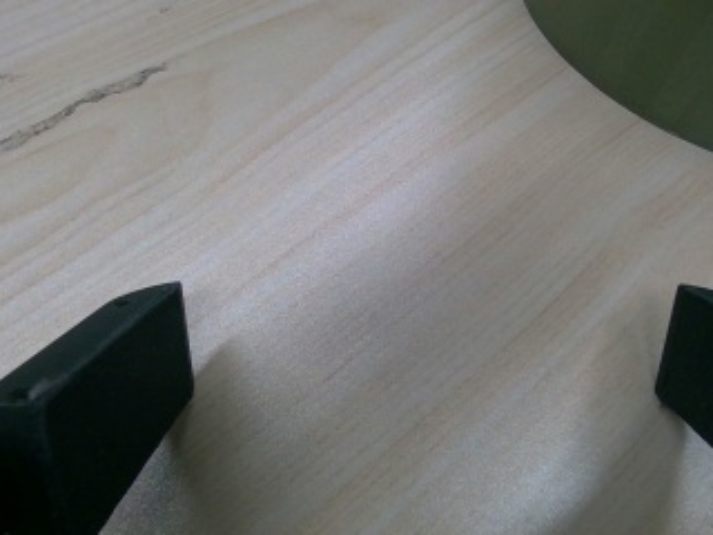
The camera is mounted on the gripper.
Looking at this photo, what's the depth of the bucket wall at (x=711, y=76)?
Estimated at 0.108 meters.
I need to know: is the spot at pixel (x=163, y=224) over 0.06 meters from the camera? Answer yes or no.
yes
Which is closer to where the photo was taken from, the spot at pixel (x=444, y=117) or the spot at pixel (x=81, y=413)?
I'd say the spot at pixel (x=81, y=413).
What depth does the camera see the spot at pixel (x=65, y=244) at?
Maybe 0.117 meters.
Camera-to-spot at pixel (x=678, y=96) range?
The depth is 0.117 meters.
